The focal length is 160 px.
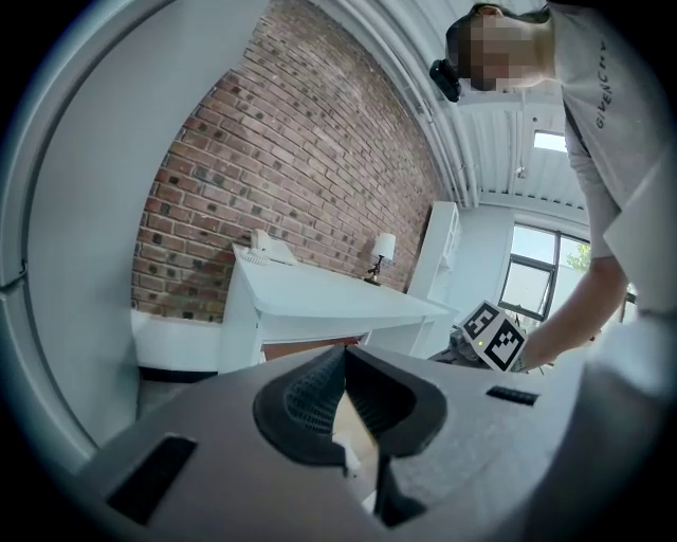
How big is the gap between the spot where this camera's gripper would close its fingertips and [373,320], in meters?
0.340

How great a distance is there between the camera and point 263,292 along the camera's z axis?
201 mm

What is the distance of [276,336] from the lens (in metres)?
0.248

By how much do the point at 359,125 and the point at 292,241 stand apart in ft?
2.876

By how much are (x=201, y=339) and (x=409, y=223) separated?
1.817 meters

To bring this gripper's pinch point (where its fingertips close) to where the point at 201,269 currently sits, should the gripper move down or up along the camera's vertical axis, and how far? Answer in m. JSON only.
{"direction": "up", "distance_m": 0.051}

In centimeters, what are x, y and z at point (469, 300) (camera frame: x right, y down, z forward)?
(201.7, 49.3, 210.3)

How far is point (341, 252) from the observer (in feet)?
3.334

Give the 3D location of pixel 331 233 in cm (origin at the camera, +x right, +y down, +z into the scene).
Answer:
(-5.7, -21.1, 93.0)

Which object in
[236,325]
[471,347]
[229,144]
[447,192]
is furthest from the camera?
[447,192]

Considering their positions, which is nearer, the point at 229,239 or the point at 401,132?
the point at 229,239

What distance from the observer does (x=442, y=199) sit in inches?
80.21

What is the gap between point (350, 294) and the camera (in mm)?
425

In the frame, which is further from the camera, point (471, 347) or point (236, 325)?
point (236, 325)

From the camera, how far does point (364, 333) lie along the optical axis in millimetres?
433

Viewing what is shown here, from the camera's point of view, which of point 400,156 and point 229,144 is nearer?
point 229,144

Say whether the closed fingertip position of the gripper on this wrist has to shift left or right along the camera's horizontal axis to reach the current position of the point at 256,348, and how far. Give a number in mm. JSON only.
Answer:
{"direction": "left", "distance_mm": 153}

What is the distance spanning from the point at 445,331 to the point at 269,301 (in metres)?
1.697

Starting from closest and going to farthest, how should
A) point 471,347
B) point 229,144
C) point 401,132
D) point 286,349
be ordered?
point 471,347 → point 286,349 → point 229,144 → point 401,132

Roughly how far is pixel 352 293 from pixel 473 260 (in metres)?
2.718

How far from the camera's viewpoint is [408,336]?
2.698 feet

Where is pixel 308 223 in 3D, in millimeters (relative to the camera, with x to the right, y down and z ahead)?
(-174, -239, 818)

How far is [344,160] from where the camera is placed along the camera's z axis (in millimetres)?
844

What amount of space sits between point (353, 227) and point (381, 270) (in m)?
0.525

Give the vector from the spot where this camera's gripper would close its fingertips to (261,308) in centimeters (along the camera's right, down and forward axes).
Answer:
(-10.0, -0.7, 6.1)

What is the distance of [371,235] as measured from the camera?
46.26 inches

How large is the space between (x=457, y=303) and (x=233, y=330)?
285.4 cm
